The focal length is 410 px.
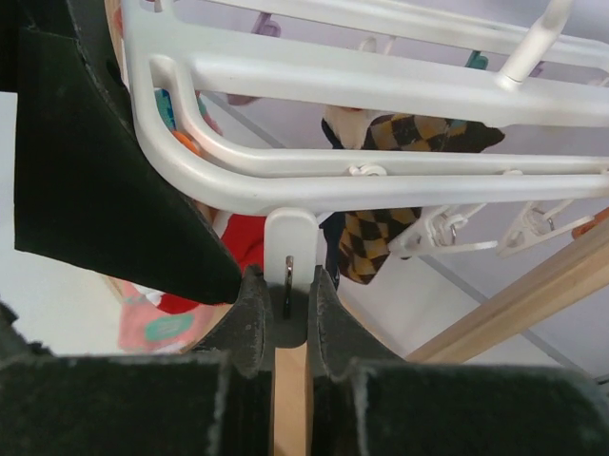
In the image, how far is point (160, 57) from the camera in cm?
13.4

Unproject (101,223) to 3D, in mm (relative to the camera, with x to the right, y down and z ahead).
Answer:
(-65, -1, 131)

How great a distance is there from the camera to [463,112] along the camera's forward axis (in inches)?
7.20

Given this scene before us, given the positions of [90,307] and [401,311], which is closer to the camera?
[90,307]

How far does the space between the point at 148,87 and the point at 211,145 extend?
0.089 ft

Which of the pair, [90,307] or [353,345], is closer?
[353,345]

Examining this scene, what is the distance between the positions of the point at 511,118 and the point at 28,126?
7.73 inches

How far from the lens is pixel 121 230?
0.428 feet

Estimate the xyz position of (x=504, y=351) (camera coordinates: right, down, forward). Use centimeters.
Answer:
(33.4, 20.7, 68.5)

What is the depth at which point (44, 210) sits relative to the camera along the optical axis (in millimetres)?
132

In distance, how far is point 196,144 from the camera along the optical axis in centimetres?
12.7

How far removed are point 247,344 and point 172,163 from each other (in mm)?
61

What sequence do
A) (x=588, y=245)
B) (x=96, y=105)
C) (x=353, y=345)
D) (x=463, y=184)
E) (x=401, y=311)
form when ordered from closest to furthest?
(x=353, y=345) → (x=96, y=105) → (x=463, y=184) → (x=588, y=245) → (x=401, y=311)

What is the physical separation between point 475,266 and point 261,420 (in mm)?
741

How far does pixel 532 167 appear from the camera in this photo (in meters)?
0.170

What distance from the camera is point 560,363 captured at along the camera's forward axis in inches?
27.73

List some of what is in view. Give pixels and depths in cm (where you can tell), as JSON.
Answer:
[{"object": "brown checked sock", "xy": [395, 133]}, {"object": "red sock", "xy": [247, 242]}, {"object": "white clip", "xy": [290, 237], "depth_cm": 12.3}]

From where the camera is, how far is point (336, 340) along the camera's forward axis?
3.28 inches
